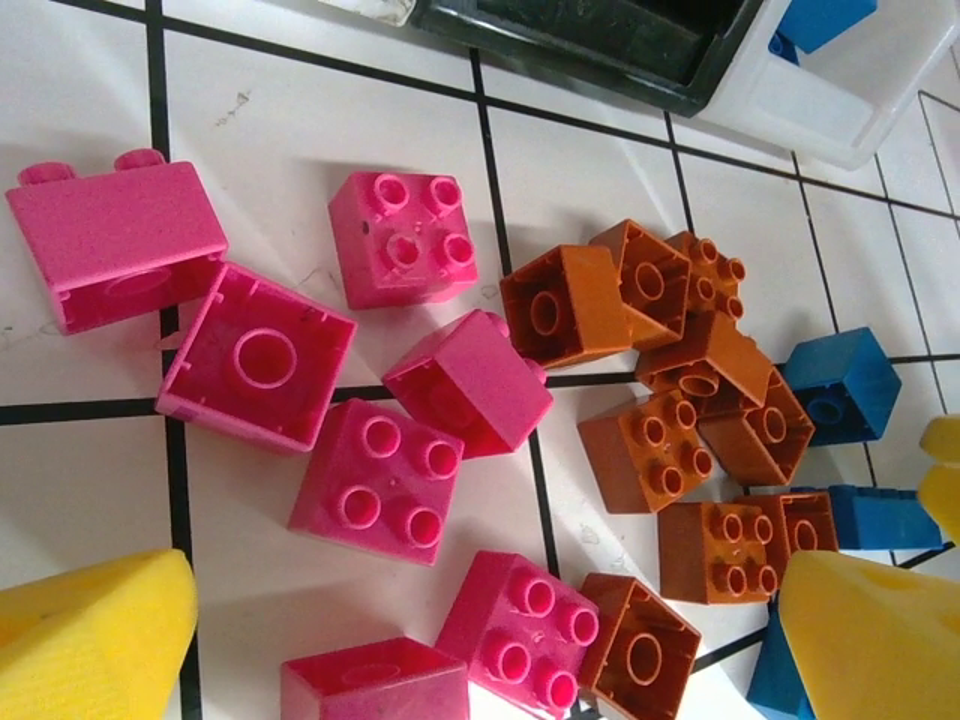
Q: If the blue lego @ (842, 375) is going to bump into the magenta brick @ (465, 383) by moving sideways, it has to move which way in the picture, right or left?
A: Left
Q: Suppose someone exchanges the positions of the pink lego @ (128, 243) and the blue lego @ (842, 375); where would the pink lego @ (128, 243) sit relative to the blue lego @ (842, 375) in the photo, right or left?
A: Right
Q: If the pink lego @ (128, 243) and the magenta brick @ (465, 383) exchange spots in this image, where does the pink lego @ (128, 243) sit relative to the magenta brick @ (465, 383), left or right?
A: Right
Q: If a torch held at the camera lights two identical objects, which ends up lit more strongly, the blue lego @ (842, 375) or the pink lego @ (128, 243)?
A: The pink lego
